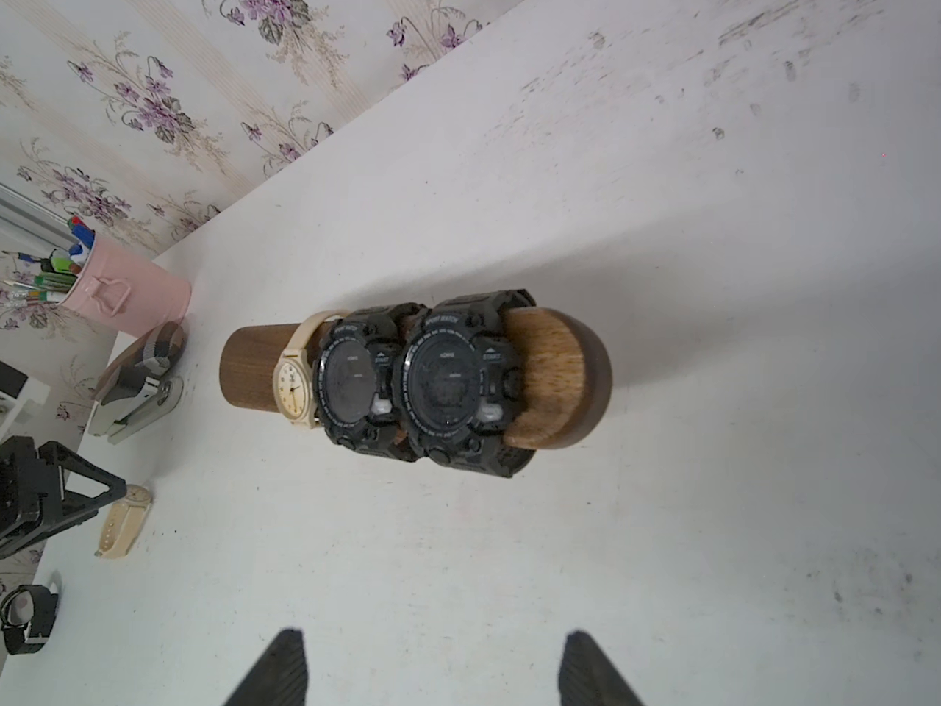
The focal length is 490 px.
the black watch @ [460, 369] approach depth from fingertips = 102 millimeters.
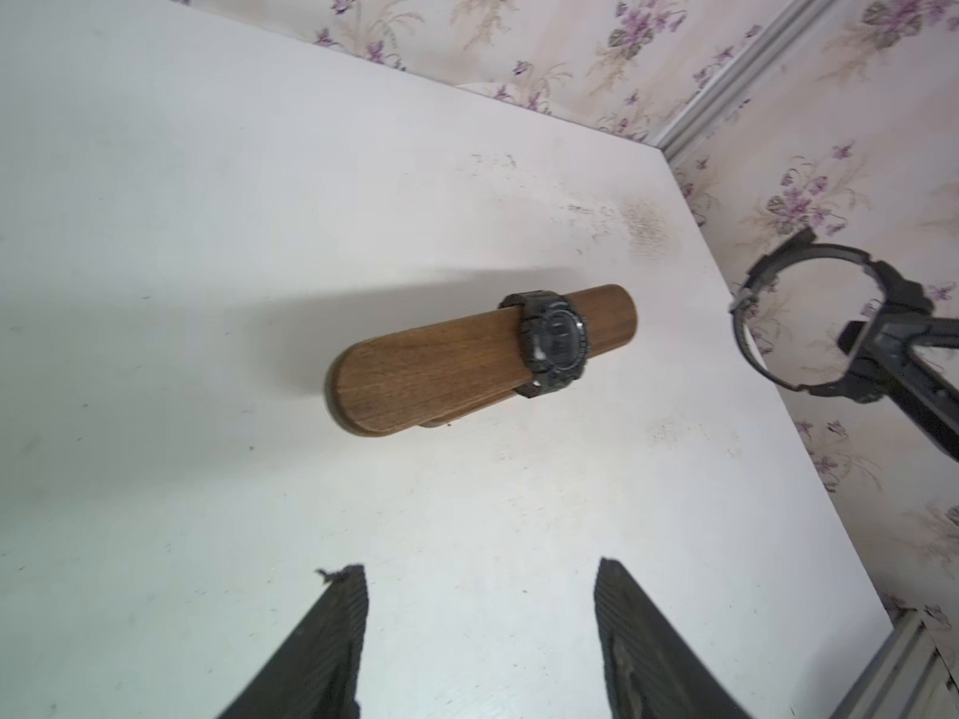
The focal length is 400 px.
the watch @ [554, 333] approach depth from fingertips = 180 millimeters.
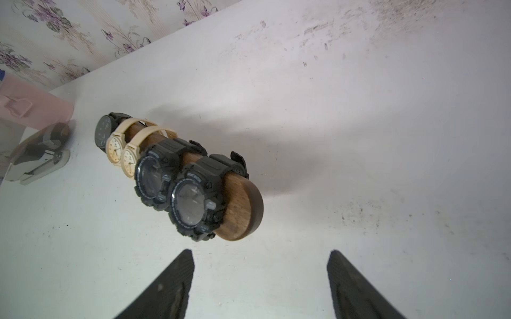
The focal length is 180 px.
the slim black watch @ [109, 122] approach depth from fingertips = 161 millimeters.
